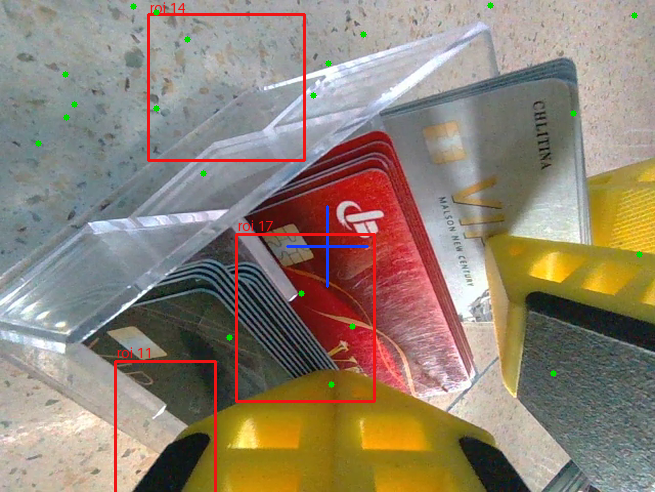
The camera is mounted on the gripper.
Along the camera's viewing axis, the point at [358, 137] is eight centimetres out.
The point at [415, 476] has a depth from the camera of six centimetres.
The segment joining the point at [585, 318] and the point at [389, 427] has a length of four centimetres.
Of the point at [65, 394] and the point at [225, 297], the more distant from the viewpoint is the point at [65, 394].
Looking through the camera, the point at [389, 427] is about seven centimetres away.
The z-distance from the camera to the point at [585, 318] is seven centimetres.
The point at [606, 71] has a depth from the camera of thirty centimetres.
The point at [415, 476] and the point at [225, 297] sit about four centimetres from each other.
